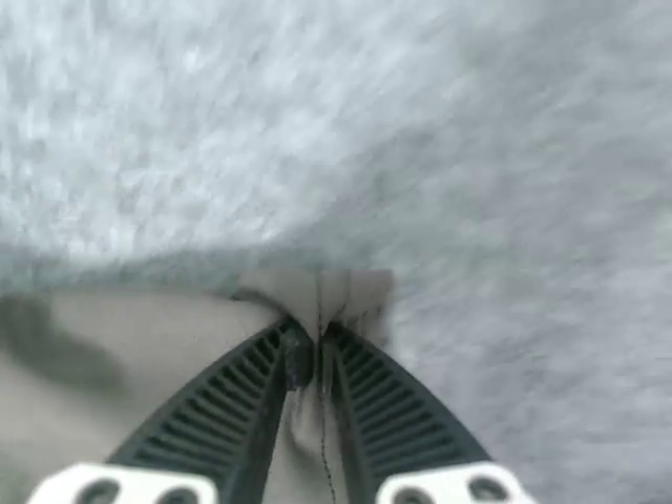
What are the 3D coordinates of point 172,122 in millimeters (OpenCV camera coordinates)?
(-48, -36, 132)

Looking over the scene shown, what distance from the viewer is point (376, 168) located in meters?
0.137

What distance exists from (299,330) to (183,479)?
5.7cm

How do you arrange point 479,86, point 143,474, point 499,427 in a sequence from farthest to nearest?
point 499,427, point 479,86, point 143,474

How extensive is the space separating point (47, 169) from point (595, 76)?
0.156 meters

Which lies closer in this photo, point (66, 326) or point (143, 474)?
point (143, 474)

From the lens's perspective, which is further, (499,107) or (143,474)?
(499,107)

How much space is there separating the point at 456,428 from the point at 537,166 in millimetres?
83

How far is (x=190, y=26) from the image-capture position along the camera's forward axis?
126 millimetres

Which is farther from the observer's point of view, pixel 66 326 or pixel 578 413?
pixel 578 413

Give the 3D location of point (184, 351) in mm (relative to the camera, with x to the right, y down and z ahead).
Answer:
(-47, 29, 137)

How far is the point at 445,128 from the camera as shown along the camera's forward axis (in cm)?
13.5

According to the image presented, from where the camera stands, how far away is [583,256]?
0.475 ft

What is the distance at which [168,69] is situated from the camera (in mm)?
129

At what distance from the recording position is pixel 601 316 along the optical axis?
149 millimetres

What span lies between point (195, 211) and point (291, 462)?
8.0cm

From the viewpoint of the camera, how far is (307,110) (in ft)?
0.434

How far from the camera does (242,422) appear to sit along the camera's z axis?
0.091m

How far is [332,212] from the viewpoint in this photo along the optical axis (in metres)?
0.139

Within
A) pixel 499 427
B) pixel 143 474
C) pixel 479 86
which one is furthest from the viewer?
pixel 499 427

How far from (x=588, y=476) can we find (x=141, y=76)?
18.8 centimetres

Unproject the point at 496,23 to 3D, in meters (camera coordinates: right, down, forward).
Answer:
(0.041, -0.062, 0.129)

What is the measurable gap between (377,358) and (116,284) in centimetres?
8.1
